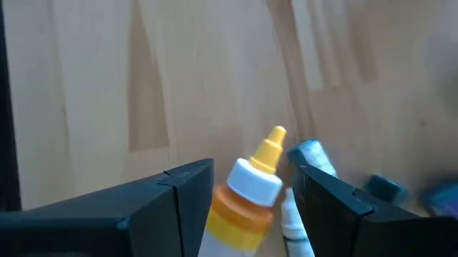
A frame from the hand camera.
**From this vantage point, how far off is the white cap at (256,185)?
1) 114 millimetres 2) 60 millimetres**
1)

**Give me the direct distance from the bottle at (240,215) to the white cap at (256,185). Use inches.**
0.6 inches

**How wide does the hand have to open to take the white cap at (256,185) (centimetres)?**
1.5 centimetres

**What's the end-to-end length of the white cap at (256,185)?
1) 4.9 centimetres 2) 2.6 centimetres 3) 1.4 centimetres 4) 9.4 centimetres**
2)

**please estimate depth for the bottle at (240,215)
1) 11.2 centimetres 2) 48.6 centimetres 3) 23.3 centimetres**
1)

